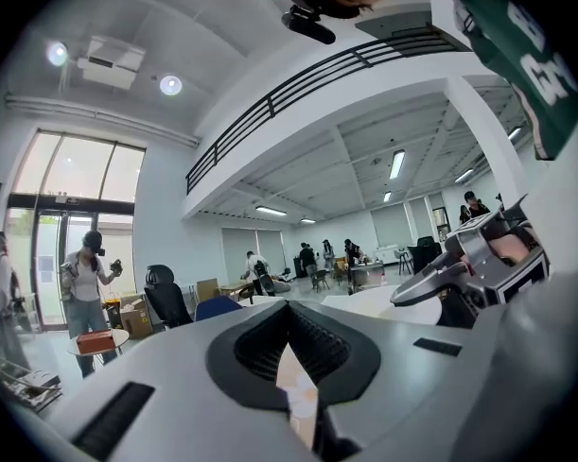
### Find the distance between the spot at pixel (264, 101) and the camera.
1.88 meters.

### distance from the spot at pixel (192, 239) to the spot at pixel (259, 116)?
3.18 meters.

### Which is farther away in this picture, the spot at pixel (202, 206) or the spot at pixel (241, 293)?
The spot at pixel (241, 293).

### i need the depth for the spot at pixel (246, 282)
3.83 meters.

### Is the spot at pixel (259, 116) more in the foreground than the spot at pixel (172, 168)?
Yes.

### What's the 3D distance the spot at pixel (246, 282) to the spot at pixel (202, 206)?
2.35 meters.

